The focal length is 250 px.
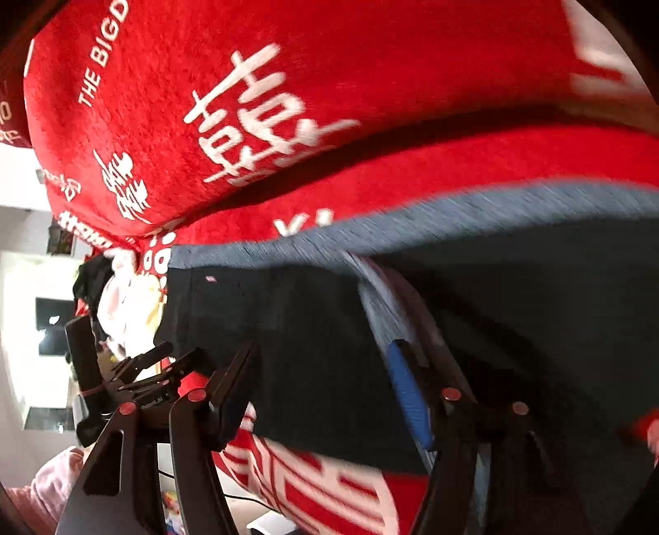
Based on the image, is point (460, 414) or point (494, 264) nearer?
point (460, 414)

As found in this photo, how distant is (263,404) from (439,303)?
18.0 centimetres

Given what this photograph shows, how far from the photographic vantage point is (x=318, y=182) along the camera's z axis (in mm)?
235

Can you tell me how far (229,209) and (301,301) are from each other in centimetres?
19.5

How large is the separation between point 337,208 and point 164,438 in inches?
8.28

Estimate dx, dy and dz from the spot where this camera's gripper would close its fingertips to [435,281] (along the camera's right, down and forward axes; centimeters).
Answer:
(6.9, -3.6, 2.3)

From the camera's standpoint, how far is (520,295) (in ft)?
0.39

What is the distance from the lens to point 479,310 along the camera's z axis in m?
0.13

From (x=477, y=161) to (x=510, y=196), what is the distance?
1.66 inches

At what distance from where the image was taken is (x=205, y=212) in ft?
1.19

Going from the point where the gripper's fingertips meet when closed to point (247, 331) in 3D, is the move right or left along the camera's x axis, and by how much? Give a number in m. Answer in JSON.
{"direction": "left", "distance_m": 0.080}

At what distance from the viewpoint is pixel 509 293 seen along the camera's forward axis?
123 millimetres

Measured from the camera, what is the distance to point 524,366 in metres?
0.11

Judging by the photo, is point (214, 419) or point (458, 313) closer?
point (214, 419)

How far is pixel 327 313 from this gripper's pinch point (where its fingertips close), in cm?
6.7

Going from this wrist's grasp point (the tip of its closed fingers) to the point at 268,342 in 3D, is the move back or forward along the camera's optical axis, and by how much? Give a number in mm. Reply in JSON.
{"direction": "forward", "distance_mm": 97}

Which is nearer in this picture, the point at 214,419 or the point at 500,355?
the point at 214,419

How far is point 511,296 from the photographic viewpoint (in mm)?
122

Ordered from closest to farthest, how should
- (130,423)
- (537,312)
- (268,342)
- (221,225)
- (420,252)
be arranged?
(130,423) < (537,312) < (420,252) < (268,342) < (221,225)

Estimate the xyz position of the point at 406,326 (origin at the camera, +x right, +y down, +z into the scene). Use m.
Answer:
(0.045, 0.026, 0.134)

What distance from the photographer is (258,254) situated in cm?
24.9

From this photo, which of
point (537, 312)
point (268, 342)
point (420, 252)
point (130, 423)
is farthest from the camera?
point (268, 342)

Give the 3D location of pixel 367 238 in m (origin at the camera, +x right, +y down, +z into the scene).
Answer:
(0.030, -0.029, 0.177)

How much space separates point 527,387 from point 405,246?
123 millimetres

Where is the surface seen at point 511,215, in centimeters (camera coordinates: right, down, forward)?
(11.7, -4.1, 12.4)

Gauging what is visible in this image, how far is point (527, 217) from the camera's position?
4.62 inches

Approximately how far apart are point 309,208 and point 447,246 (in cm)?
13.9
